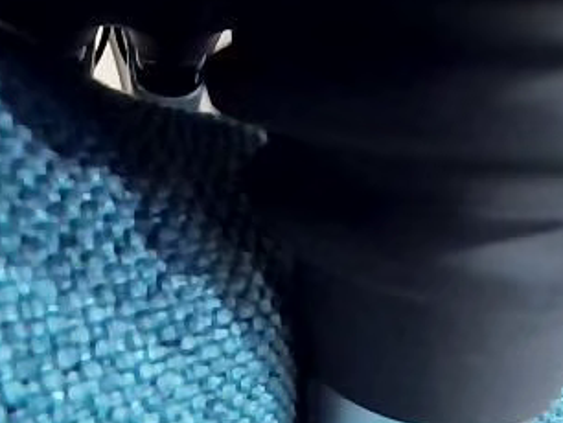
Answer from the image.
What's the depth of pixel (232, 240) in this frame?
Looks like 69 mm.
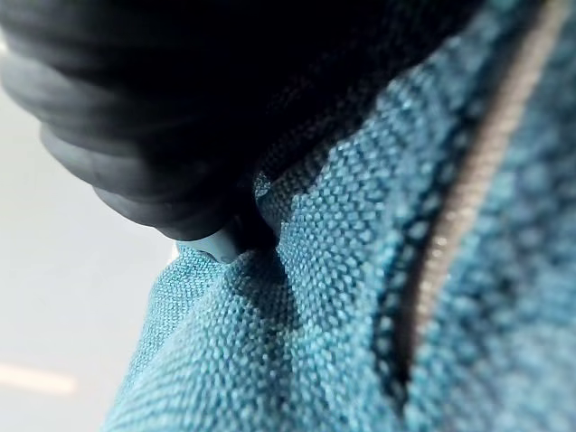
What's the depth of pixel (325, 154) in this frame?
Looks like 63 mm.
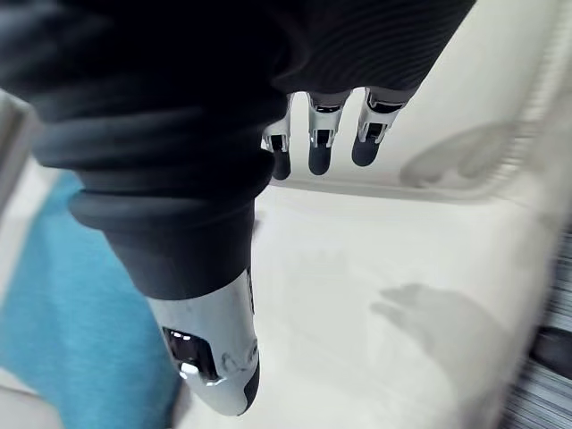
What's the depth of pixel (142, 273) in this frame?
Looks like 63 mm.
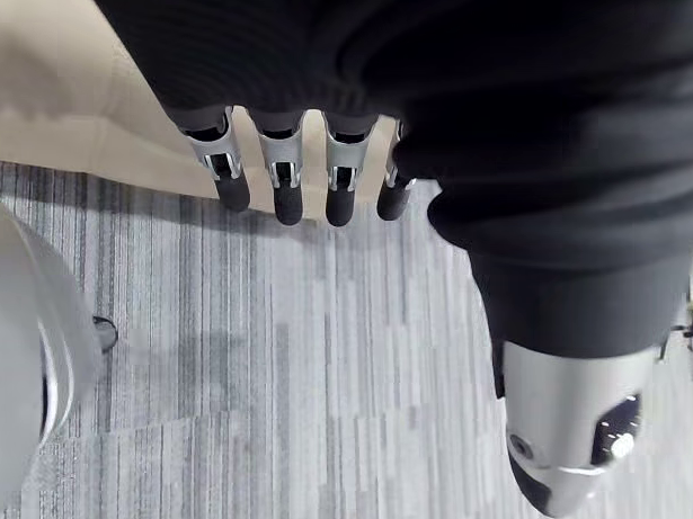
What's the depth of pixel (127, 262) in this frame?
Looks like 569 mm.
